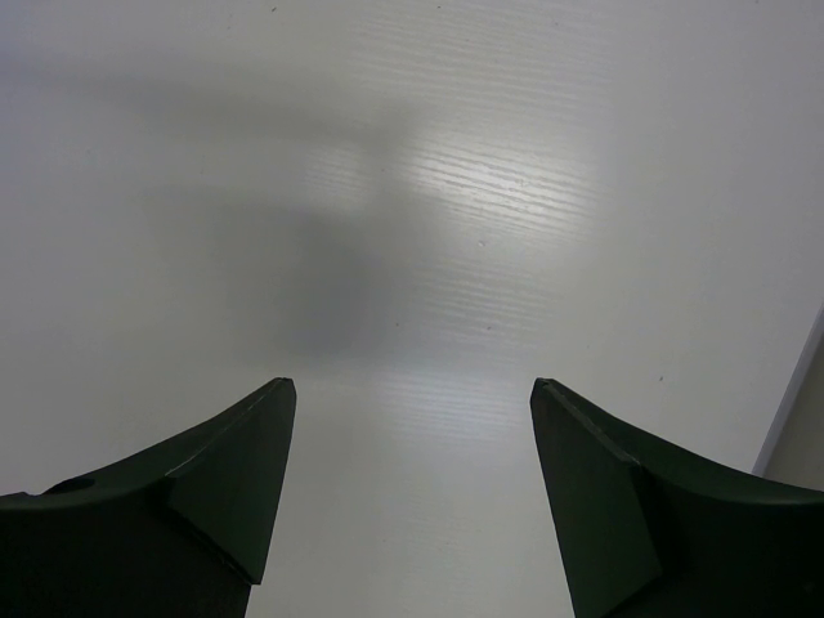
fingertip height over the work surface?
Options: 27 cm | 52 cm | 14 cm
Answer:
14 cm
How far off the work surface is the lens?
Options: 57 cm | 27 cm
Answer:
27 cm
